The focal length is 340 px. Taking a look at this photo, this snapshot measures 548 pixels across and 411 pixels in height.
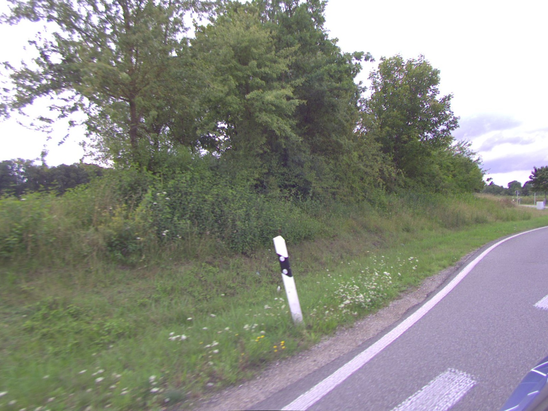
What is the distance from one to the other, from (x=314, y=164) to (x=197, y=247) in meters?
7.91

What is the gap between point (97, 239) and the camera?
5468 millimetres

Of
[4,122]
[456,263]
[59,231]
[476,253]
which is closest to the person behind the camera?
[59,231]

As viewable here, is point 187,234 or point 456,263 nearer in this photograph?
point 187,234

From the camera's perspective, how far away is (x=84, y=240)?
551cm

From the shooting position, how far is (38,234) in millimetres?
5015

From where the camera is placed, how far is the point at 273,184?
453 inches

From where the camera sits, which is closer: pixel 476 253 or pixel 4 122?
pixel 4 122

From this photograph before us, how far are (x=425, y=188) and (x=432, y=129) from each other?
166 inches

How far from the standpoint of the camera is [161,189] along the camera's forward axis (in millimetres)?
7759

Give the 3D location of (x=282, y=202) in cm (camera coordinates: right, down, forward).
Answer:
(27, -8, 1079)

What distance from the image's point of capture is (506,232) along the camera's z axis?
1520cm

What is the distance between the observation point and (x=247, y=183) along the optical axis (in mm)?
9619

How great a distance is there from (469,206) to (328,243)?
2149cm

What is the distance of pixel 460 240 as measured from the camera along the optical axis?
1222cm

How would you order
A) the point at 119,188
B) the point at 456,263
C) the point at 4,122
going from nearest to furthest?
the point at 4,122 → the point at 119,188 → the point at 456,263

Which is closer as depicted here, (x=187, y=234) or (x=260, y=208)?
(x=187, y=234)

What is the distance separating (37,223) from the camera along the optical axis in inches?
222

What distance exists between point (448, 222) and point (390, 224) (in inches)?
249

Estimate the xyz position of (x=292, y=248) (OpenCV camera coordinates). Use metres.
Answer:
(0.48, 1.07, 8.81)

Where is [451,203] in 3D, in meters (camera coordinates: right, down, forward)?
(12.34, -0.15, 23.88)

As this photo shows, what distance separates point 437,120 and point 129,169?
19472 millimetres

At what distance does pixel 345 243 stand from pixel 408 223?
660 cm
